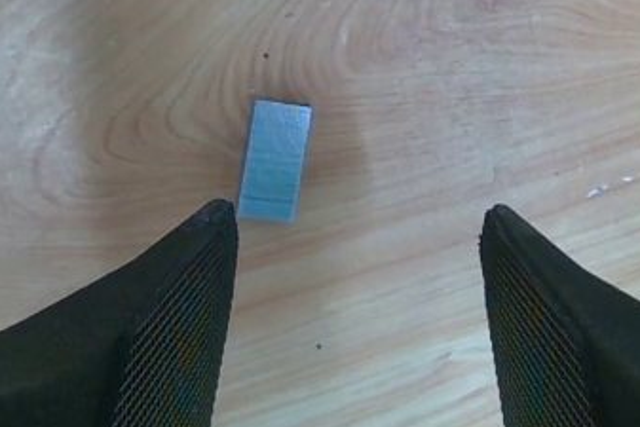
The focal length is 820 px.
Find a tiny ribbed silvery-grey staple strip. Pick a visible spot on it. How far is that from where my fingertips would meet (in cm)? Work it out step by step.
Where the fingertips would meet: at (356, 217), depth ≈ 14.9 cm
Tiny ribbed silvery-grey staple strip: at (282, 120), depth ≈ 17.6 cm
Ahead = object depth - fingertip depth = 17.6 - 14.9 = 2.7 cm
Right of the fingertips ≈ -1.6 cm
Down from the fingertips ≈ -1.7 cm
Total distance = √(ahead² + right² + down²) = √(2.7² + (-1.6)² + (-1.7)²) = 3.6 cm
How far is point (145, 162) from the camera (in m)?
0.177
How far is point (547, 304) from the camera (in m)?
0.096
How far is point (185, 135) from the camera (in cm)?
17.8
